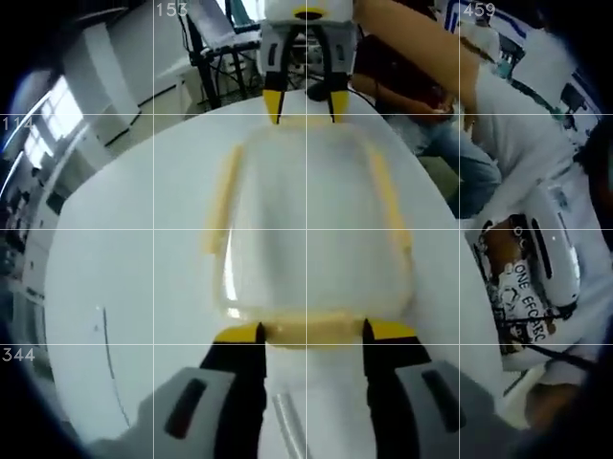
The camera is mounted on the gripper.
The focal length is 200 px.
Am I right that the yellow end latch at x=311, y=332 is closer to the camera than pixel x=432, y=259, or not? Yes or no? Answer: Yes
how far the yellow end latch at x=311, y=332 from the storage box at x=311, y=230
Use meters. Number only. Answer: 0.129
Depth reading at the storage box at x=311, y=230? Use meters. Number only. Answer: 0.224
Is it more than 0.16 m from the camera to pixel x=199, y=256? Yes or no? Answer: Yes
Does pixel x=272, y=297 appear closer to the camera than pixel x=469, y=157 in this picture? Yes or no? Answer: Yes
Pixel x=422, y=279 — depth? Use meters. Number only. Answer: 0.201
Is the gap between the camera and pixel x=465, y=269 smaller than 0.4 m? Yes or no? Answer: Yes
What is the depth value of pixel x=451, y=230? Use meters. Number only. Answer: 0.229
